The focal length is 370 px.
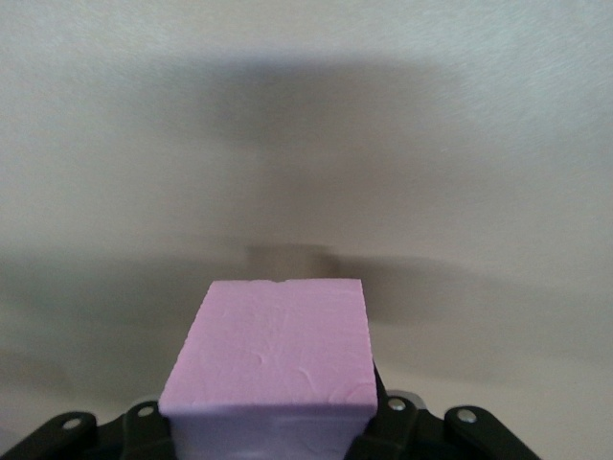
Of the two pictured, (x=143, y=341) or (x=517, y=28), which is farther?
(x=143, y=341)

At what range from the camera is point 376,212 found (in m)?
0.181

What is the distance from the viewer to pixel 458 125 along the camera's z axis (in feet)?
0.521

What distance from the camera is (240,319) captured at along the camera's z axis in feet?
0.444

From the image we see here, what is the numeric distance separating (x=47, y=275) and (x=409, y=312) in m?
0.228

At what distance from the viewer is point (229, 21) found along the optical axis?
159 mm

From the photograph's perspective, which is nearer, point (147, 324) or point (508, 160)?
point (508, 160)

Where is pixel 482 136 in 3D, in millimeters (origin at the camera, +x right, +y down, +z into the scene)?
(75, -41, 159)

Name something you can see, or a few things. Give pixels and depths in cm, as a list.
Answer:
- pink block [273, 350]: 12.1 cm

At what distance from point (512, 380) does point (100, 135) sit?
0.853 ft

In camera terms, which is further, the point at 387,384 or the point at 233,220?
the point at 387,384

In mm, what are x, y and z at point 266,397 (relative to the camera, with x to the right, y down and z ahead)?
(-12, 47, 104)

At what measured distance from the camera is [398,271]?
0.628ft

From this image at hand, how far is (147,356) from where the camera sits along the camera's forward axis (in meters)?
0.252

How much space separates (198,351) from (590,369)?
0.658ft

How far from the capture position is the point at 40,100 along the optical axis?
190 mm

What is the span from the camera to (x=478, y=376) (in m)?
0.208

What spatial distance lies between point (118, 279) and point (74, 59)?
12.4cm
